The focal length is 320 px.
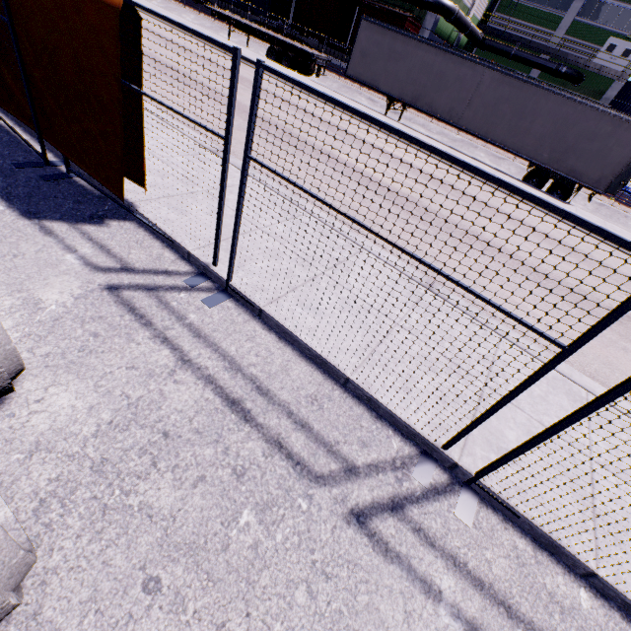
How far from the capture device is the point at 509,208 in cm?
1161

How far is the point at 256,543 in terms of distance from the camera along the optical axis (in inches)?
84.2

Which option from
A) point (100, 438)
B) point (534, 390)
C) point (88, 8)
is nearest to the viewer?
point (100, 438)

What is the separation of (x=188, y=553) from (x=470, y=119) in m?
20.5

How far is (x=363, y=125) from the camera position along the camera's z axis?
14.8 m

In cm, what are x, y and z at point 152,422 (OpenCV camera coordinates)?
(-129, 85, 250)

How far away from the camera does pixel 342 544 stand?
228 cm

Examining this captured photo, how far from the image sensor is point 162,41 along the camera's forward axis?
49.3 ft

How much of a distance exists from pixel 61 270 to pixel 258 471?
292 cm

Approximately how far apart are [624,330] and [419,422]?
6763 mm

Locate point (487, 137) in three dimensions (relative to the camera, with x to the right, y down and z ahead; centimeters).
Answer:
(884, -914, 1620)

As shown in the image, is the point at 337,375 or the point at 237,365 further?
the point at 337,375

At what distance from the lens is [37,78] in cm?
387

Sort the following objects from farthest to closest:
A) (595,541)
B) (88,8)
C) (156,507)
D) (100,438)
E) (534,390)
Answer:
(534,390), (88,8), (595,541), (100,438), (156,507)

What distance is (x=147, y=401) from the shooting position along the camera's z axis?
2.60 meters

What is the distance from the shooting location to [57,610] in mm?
1680

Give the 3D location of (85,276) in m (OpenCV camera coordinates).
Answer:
(-2.45, -0.41, 3.35)

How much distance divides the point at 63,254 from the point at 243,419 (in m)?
2.76

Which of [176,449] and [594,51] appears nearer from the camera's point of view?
[176,449]

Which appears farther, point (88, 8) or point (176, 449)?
point (88, 8)

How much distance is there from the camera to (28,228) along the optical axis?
11.8 ft

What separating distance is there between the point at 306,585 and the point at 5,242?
4.33 metres

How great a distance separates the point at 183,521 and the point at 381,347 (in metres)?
2.50
